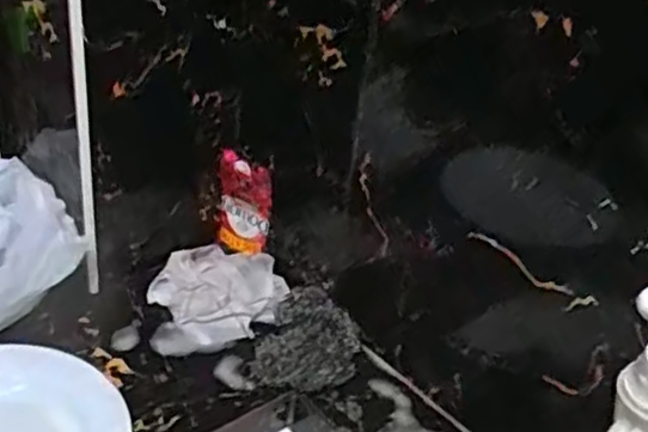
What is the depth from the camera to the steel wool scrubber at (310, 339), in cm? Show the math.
Edges: (254, 347), (360, 347)
Physical size across the line of sight ≈ 11.3 cm
Apparent size = 360 - 254 = 106 px
Focal length ≈ 770 px
Depth = focal length · physical size / apparent size = 770 · 11.3 / 106 = 82.1 cm
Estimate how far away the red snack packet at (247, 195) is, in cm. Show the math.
Edges: (236, 151), (233, 252)
Physical size across the line of sight ≈ 12.3 cm
Apparent size = √((236 - 233)² + (252 - 151)²) = 101 px
Depth = focal length · physical size / apparent size = 770 · 12.3 / 101 = 93.8 cm
